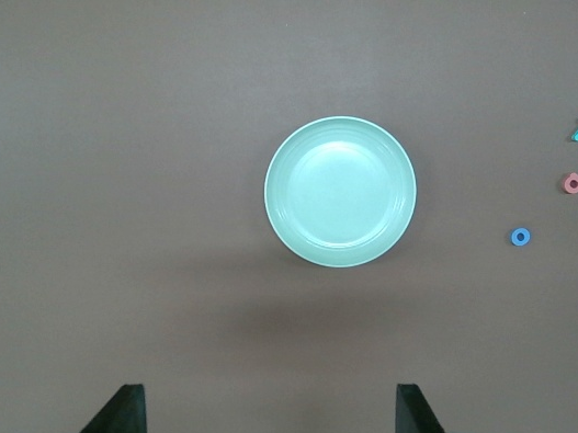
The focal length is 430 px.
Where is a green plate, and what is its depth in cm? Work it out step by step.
Pixel: (340, 194)
Endpoints: (264, 191), (416, 191)
Apparent size = 416 - 264 = 152 px
Actual size ≈ 19.7 cm
Depth = focal length * actual size / apparent size = 430 * 19.7 / 152 = 55.7 cm
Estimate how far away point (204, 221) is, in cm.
59.0
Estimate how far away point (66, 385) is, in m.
0.636
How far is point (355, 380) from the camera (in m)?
0.626
